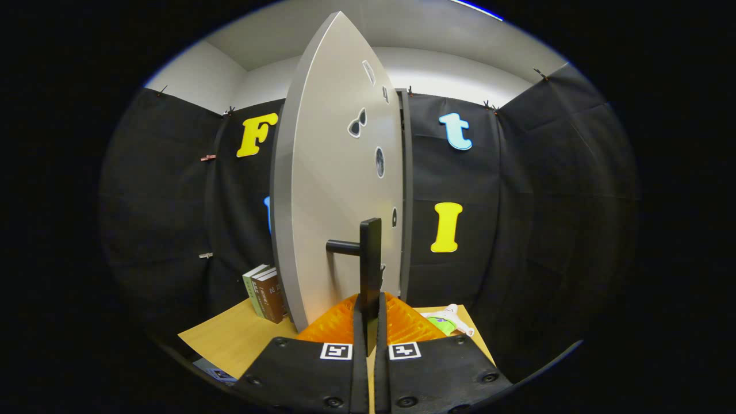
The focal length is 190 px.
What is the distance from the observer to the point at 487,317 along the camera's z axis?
0.980 metres

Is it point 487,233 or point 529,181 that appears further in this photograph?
point 487,233

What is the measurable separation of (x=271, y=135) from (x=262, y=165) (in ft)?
0.670

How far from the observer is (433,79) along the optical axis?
3.039ft

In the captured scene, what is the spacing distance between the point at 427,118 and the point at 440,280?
1.155 metres

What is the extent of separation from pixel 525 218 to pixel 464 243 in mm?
436

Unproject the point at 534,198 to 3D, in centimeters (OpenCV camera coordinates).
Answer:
(93.3, -10.9, 78.9)

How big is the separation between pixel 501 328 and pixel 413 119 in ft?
5.603

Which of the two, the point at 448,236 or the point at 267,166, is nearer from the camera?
the point at 267,166

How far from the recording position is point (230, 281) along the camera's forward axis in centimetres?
86.8

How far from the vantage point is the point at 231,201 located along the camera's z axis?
0.860 m

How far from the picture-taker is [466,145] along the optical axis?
0.982 m

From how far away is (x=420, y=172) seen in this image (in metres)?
1.008

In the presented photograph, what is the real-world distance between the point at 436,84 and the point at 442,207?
38.39 inches

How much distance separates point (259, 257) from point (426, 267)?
0.969m

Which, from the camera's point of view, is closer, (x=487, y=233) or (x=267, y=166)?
(x=267, y=166)

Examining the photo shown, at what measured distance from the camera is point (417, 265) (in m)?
1.061

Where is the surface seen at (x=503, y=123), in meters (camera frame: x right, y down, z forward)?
(0.897, -0.721, 0.915)

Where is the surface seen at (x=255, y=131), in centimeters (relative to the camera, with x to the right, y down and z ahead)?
(-69.7, -55.9, 84.8)

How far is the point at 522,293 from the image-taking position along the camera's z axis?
30.89 inches

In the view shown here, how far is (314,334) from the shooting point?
0.259ft
